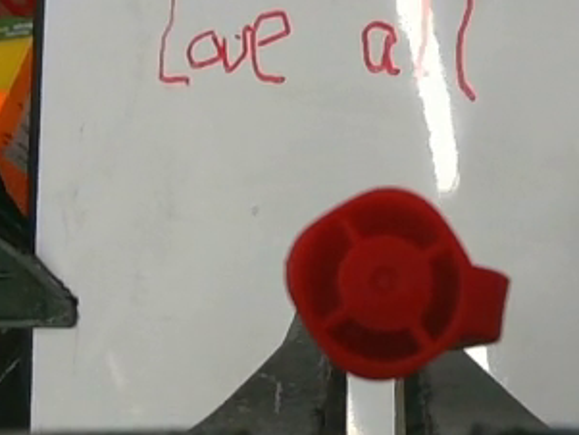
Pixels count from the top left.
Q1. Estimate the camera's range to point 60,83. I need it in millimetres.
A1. 354 mm or so.

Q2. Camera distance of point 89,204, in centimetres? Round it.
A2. I'd say 35 cm.

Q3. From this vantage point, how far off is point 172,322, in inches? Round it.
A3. It's roughly 13 in from the lens.

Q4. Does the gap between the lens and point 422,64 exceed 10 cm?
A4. Yes.

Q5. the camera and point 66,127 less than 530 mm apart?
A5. Yes.

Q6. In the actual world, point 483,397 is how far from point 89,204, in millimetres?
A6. It's about 284 mm.

